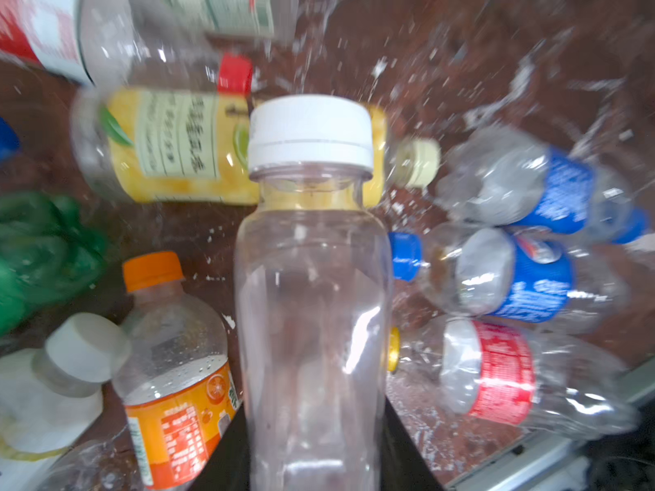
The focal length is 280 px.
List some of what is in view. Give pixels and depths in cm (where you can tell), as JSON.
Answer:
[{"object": "green bottle", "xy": [0, 264], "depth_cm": 13.3}, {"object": "white cap", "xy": [309, 132], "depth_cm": 6.7}, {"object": "orange-capped bottle", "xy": [180, 374], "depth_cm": 14.4}, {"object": "red-labelled bottle", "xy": [499, 374], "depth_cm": 17.2}, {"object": "clear bottle", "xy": [312, 275]}, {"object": "yellow-labelled bottle", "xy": [175, 148], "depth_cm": 14.3}]

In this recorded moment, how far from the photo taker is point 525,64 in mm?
256

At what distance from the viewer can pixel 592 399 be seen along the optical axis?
0.176 m

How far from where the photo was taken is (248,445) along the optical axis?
73mm

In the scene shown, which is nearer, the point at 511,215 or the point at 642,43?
the point at 511,215

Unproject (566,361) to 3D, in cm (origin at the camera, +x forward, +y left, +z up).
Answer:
(18.3, -15.2, -7.0)

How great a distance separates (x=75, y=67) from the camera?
0.142 m

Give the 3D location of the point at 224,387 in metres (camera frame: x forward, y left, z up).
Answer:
(0.159, 0.061, -0.078)

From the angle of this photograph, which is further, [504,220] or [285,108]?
[504,220]

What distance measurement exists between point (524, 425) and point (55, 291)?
11.45 inches

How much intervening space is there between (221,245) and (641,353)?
14.67 inches

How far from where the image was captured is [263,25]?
0.621 feet

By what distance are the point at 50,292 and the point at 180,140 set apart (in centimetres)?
10.8

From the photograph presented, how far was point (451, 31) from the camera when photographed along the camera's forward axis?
24.5 centimetres

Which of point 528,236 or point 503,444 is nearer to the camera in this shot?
point 528,236

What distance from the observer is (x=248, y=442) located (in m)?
0.073

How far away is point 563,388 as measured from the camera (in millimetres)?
175

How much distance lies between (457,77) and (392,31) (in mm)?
67
